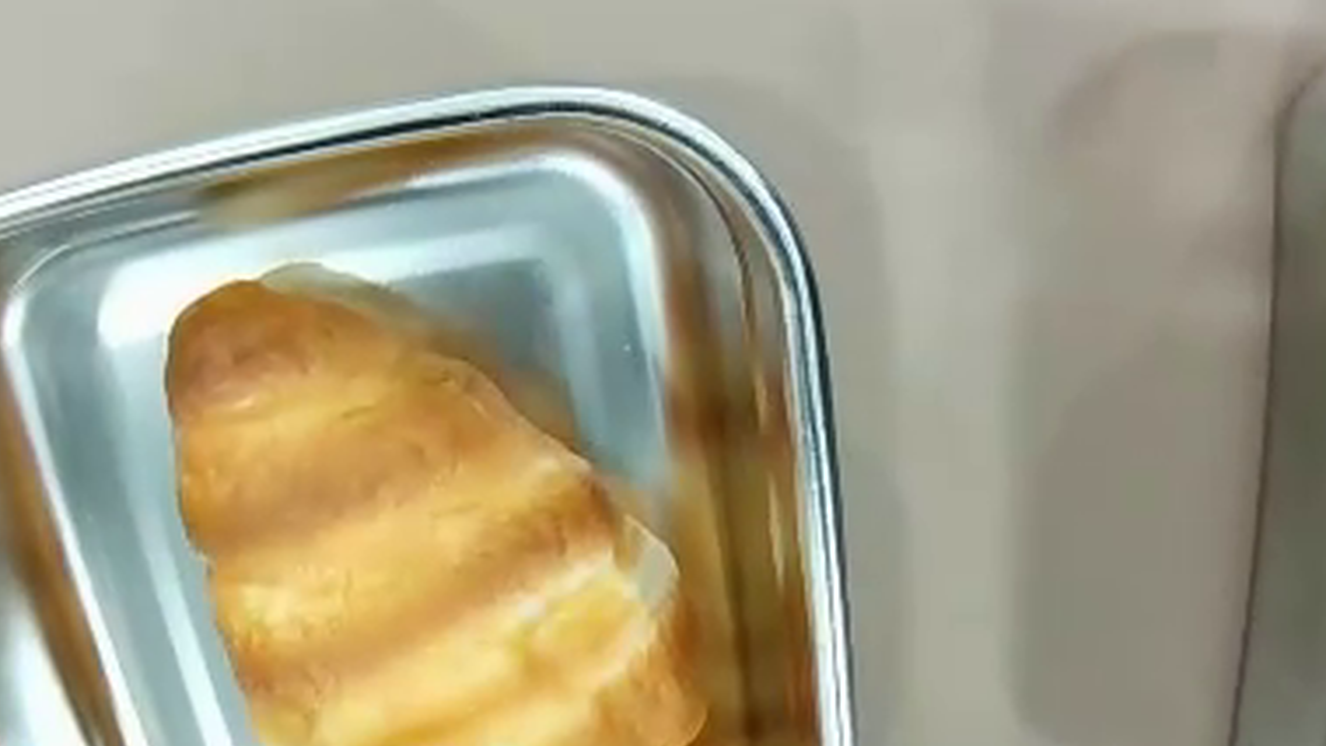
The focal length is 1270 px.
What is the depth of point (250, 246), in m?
0.185
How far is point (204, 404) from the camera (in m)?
0.169
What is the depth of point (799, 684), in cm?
16.6
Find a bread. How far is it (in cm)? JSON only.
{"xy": [456, 632], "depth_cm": 16.8}
